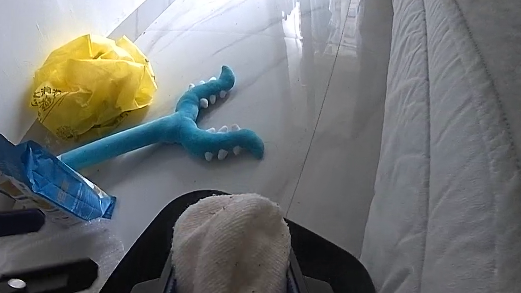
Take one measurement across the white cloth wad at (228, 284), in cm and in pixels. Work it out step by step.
Actual size ≈ 3.6 cm
Opposite edges: (176, 287), (286, 282)
Size in pixels = √((286 - 176)² + (287 - 282)²) = 110 px
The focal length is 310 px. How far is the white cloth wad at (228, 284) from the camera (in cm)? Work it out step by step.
Depth = focal length · actual size / size in pixels = 310 · 3.6 / 110 = 10.1 cm
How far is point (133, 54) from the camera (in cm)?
82.5
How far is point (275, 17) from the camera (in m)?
0.944
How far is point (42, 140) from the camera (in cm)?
76.0
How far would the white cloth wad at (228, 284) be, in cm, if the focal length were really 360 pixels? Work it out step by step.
Depth = focal length · actual size / size in pixels = 360 · 3.6 / 110 = 11.8 cm
